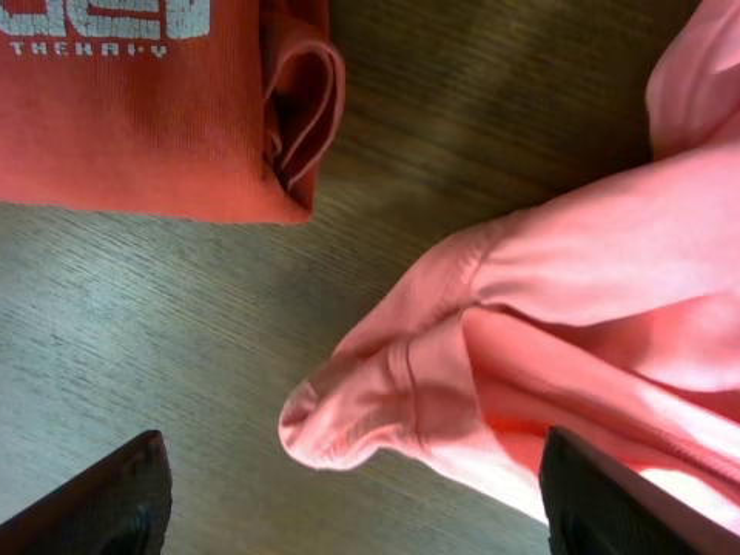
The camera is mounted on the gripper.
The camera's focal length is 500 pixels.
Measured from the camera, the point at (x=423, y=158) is 146 mm away.
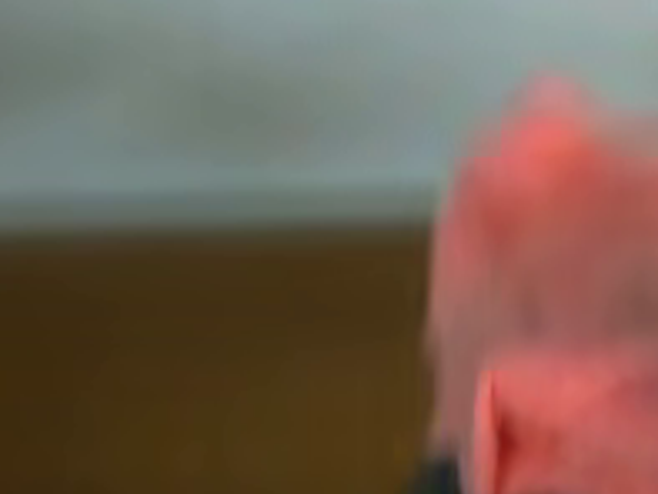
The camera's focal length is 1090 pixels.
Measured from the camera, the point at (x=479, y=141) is 485 mm away.
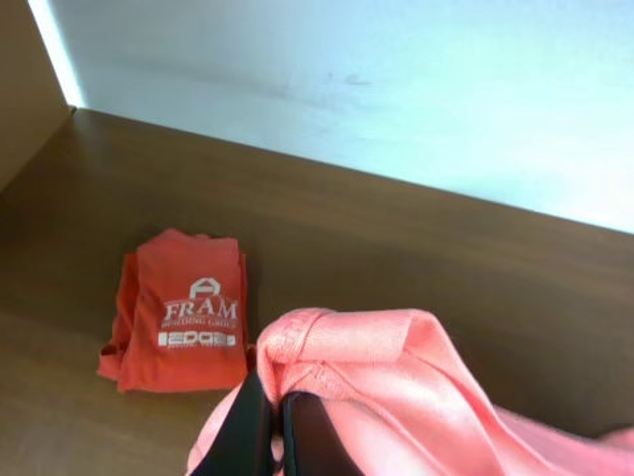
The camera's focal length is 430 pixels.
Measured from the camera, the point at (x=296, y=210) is 703 mm away.
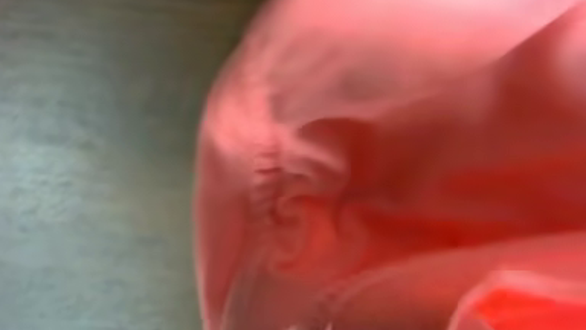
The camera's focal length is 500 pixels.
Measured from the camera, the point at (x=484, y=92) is 116 mm away.
